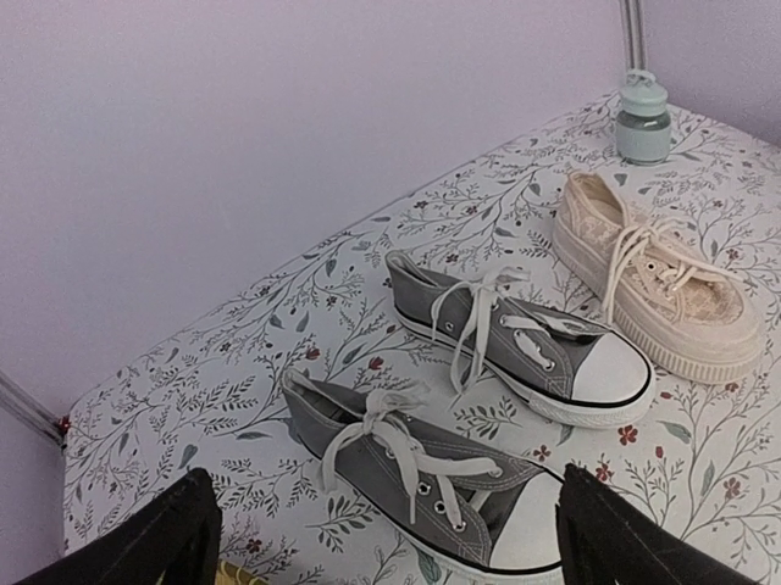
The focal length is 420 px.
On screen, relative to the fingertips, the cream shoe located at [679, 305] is higher.
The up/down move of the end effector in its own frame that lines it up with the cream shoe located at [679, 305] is 4.3 cm down.
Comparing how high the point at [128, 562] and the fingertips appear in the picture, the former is lower.
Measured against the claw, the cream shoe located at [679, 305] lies right.
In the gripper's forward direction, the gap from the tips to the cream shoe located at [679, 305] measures 17.7 cm.
